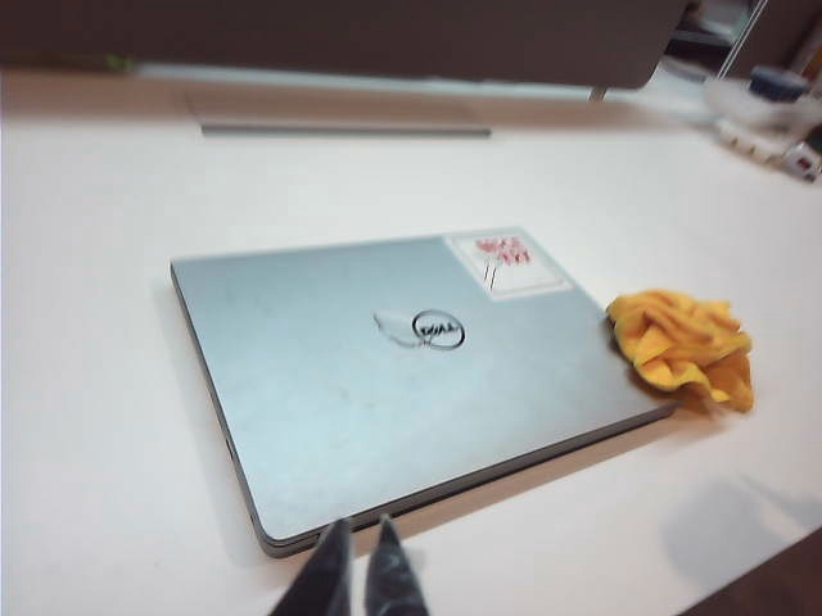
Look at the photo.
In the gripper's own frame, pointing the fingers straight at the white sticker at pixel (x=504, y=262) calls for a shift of 7.8 centimetres to the right and 13.4 centimetres down.
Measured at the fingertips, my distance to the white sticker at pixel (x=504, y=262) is 43.5 centimetres.
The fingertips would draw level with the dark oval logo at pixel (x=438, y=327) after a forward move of 30.1 centimetres.
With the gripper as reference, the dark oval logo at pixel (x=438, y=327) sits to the right.
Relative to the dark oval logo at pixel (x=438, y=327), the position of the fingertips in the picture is lower.
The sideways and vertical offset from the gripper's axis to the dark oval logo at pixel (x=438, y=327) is 1.8 centimetres to the right and 13.8 centimetres down.
